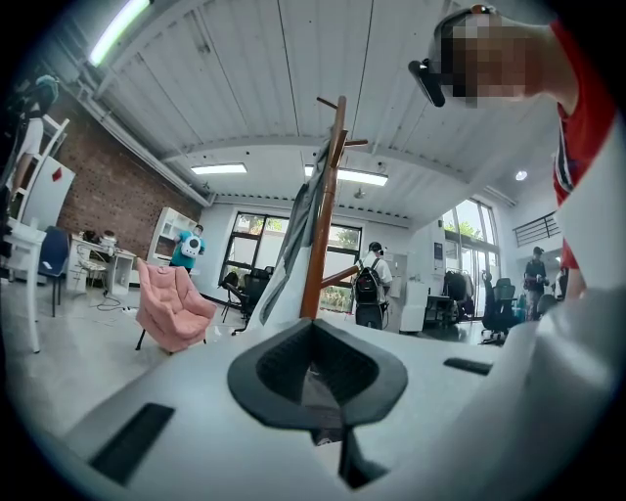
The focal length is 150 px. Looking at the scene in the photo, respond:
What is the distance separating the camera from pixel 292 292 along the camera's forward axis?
0.902 feet

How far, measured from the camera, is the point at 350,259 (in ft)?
12.008

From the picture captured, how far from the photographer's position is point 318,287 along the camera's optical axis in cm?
28.4

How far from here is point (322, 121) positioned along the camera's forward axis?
1.554 meters

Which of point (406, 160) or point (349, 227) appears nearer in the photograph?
point (406, 160)

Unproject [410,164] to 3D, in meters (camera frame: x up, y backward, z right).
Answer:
(1.191, -1.697, 1.381)

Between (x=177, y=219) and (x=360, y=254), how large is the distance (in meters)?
4.828

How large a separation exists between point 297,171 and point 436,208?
10.411ft

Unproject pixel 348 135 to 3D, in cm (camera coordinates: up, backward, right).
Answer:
(154.8, -169.1, 49.2)

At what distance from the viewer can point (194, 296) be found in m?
1.324

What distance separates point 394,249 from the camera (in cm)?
342.4

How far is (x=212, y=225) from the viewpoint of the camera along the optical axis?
12.404 feet

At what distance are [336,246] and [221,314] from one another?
306.8 cm

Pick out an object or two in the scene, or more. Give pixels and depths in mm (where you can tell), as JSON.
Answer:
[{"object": "pink chair", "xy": [171, 309]}, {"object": "rack", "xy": [323, 224], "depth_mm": 306}, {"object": "pale coat", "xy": [292, 234], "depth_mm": 347}]

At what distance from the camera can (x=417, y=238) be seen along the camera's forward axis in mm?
3449

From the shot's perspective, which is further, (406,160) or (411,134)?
(406,160)

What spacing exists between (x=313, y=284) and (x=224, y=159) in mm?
3291

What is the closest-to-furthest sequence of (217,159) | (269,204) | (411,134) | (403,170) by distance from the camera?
(411,134) < (403,170) < (217,159) < (269,204)
